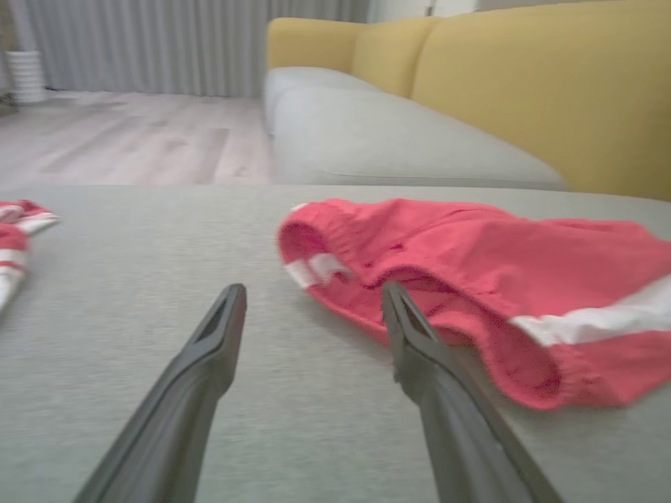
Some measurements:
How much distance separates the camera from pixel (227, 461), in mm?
138
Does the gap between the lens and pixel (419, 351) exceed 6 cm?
yep
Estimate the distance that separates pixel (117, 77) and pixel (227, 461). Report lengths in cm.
392.2
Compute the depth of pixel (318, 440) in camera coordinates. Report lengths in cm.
15.0
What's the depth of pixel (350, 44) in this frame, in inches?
99.4
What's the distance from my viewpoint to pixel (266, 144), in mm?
1979
